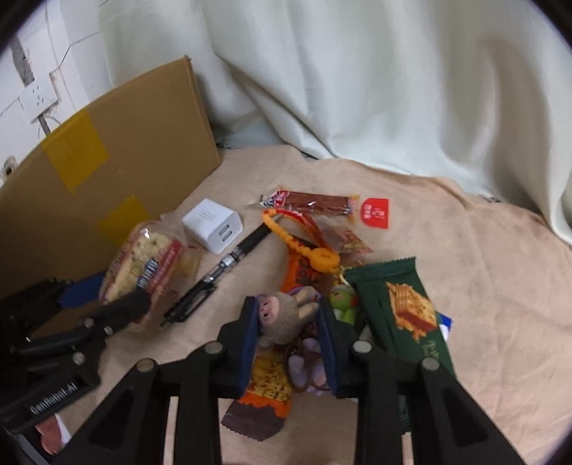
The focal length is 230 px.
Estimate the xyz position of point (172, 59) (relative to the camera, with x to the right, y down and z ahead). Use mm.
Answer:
(-143, -222, 209)

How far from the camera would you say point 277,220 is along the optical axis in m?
0.21

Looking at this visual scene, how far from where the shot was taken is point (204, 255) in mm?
199

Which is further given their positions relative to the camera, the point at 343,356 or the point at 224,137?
the point at 224,137

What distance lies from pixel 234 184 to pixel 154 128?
0.371 feet

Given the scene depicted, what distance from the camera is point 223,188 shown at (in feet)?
0.86

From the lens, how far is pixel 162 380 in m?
0.06

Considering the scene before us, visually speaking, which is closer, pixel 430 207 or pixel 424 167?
pixel 430 207

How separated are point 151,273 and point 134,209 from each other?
101 mm

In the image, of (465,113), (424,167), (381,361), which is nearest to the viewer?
(381,361)

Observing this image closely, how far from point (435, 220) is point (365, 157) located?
0.11 m

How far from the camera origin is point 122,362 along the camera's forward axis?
138mm

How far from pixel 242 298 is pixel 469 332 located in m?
0.17

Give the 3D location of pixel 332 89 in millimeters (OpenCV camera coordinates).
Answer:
(48, -150, 209)

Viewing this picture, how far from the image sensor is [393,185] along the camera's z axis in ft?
0.73

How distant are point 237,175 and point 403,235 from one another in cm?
19.9

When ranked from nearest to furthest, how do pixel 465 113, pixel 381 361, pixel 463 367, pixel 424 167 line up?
pixel 381 361 → pixel 463 367 → pixel 465 113 → pixel 424 167

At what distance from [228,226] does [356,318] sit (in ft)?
0.42

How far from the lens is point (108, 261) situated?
17.7cm

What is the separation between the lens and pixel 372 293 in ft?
0.38

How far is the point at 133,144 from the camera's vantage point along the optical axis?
173 mm

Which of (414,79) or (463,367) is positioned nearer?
(463,367)

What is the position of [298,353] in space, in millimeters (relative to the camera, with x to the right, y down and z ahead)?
(6, 59, 103)
